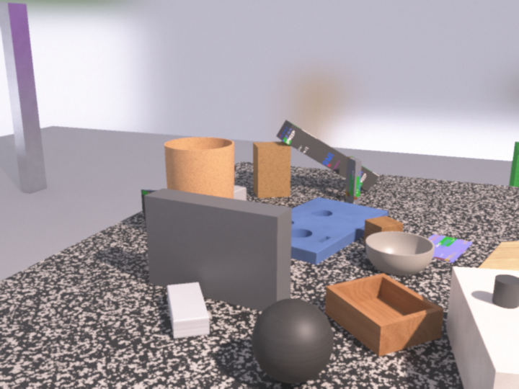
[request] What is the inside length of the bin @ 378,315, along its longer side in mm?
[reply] 76
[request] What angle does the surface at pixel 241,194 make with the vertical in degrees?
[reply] 0
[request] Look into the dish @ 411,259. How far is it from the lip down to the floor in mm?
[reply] 26
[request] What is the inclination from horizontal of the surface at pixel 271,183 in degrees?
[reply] 90
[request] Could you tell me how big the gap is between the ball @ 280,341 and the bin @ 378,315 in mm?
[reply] 50
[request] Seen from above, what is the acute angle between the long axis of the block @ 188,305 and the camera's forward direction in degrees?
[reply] 13
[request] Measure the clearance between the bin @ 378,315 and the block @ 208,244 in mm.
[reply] 42
